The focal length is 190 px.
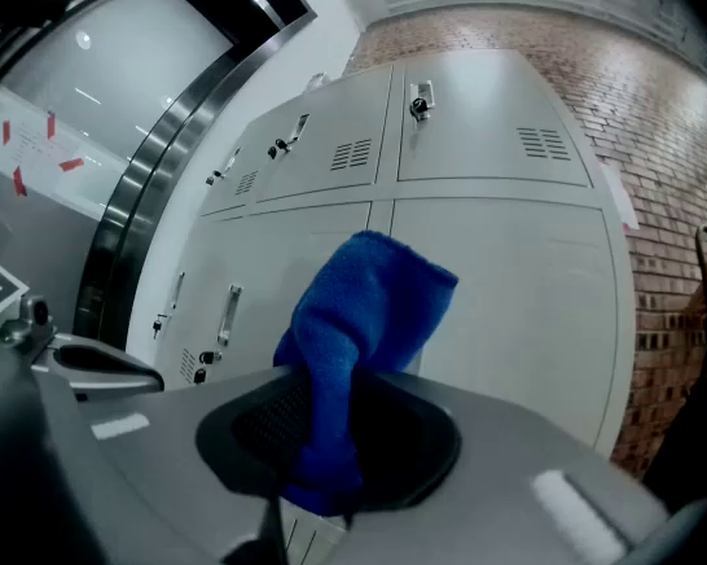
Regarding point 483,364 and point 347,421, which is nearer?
point 347,421

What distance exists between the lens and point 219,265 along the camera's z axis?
36.1 centimetres

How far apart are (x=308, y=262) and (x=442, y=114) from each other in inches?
12.73

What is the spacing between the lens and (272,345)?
0.833 feet

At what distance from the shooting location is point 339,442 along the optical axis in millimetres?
93

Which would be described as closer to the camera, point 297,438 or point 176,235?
point 297,438

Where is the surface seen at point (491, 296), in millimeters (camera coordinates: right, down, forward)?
(133, 15, 172)

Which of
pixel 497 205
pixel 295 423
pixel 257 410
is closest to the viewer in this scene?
pixel 257 410

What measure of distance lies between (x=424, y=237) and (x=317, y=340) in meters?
0.173

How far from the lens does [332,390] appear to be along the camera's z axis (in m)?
0.091

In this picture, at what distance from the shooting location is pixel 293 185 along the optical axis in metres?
0.327

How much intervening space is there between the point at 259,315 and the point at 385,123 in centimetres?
38.8

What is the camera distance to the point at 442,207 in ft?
0.695

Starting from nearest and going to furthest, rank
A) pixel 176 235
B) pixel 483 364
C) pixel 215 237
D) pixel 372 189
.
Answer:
pixel 483 364
pixel 372 189
pixel 215 237
pixel 176 235

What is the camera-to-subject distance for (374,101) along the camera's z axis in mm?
311

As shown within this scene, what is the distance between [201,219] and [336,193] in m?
0.483

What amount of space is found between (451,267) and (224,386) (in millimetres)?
207

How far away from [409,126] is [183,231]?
691 millimetres

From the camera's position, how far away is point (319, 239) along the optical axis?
0.269m

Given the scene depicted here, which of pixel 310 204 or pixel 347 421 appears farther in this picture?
pixel 310 204

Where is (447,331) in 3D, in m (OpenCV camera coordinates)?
(0.091, 0.047, 0.181)

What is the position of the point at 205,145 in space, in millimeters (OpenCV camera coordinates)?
(-533, -491, 492)

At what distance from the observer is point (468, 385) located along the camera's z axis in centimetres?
16.1
